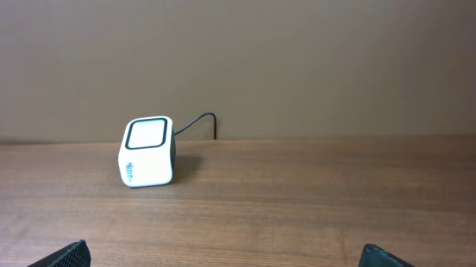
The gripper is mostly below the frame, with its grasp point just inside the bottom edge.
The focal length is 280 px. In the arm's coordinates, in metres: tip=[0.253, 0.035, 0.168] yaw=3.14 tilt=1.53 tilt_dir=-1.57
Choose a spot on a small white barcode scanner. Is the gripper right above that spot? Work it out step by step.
Small white barcode scanner: pixel (147, 150)
Going straight down, the gripper lands: below the picture
Error right in the picture ≈ -0.144 m
Error up in the picture ≈ 0.355 m
Picture right, in the arm's axes = (cos(yaw), sin(yaw)) = (cos(3.14), sin(3.14)) = (-1.000, 0.002)
Picture up, in the arm's axes = (-sin(yaw), cos(yaw)) = (-0.002, -1.000)
Move = error right * picture right + error up * picture up = -0.144 * (-1.000, 0.002) + 0.355 * (-0.002, -1.000) = (0.143, -0.355) m
Target = tip + move = (0.253, 0.035) + (0.143, -0.355) = (0.396, -0.320) m
Length of the move = sqrt(0.143^2 + (-0.355)^2) = 0.383 m
Lined up (within 0.02 m)? 0.383 >= 0.02, so no
